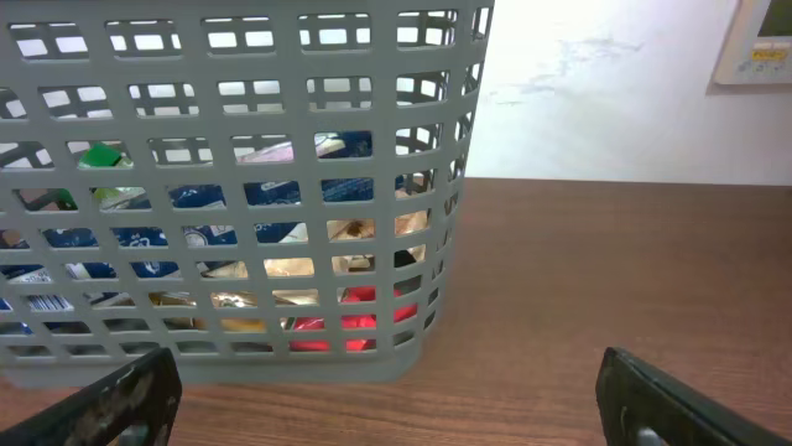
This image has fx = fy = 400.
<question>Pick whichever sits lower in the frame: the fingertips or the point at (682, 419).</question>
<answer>the point at (682, 419)</answer>
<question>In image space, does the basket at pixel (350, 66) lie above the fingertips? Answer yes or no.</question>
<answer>yes</answer>
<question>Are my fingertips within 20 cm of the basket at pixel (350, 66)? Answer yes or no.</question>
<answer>yes</answer>
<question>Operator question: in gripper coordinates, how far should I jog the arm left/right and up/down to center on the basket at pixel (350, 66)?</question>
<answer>1.7 cm to the left, then 6.1 cm up</answer>
